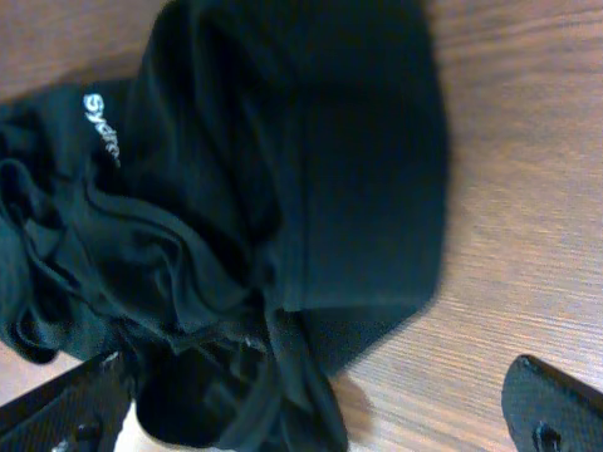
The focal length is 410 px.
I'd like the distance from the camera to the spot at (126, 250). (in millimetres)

roughly 221 mm

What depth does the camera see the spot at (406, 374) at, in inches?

roughly 7.2 in

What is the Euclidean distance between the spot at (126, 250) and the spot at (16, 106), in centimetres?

roughly 16.8 cm

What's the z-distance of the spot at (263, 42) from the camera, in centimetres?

roughly 17.8 cm

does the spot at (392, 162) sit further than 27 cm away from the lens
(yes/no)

no

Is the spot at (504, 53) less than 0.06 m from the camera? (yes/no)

no

